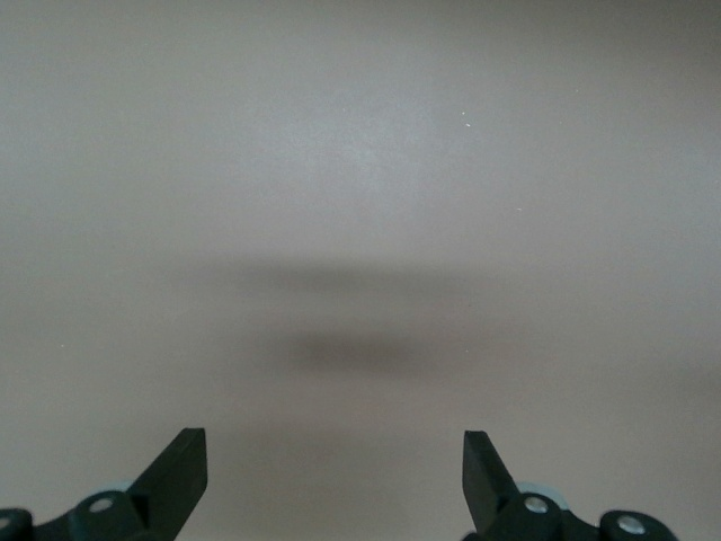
**Give me the range from the camera to the surface at column 404, row 461. No need to be exact.**
approximately 50cm

**Guess how far the surface at column 335, row 293 is from the lens. No need to be exact.**
approximately 47cm

**Is the surface at column 207, row 73 set back farther from the camera than the surface at column 668, row 482?**
no

